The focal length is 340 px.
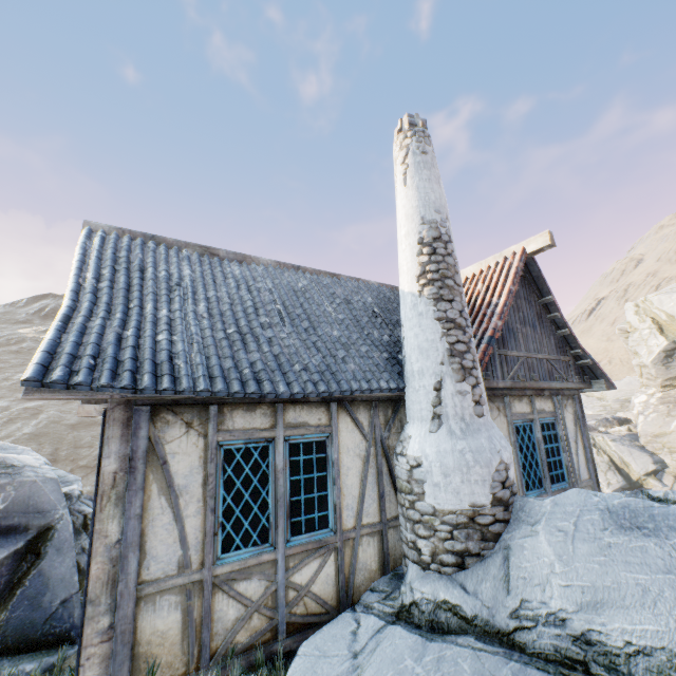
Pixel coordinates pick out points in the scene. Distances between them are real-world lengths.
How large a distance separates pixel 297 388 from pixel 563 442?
6.02 metres

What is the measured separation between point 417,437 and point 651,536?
8.32ft

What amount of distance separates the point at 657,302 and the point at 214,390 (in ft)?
130

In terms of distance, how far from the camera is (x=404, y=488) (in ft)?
15.5

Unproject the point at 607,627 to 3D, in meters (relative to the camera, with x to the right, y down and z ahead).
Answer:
(2.39, 2.57, 2.99)

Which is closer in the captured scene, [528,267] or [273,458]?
[273,458]

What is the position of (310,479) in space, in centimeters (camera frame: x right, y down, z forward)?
(-38, 193, 463)

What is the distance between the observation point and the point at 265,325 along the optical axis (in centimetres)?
536

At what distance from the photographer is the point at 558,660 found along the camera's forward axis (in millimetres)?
3031

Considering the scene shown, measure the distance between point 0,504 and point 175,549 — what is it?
8.83 feet

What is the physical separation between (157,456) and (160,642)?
180cm

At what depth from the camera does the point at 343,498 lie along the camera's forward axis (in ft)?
15.9

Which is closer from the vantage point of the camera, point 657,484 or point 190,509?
point 190,509

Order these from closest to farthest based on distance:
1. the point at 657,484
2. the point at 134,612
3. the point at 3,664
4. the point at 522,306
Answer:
the point at 134,612
the point at 3,664
the point at 522,306
the point at 657,484

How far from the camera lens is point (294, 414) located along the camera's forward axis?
4723mm

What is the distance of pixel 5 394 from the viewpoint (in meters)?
41.1

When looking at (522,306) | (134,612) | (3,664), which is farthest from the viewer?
(522,306)

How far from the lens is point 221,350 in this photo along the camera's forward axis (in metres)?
4.42

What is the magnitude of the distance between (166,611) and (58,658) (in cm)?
164

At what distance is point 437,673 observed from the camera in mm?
2979

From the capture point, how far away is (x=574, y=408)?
298 inches

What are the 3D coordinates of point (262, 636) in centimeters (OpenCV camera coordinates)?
(-87, 345, 391)
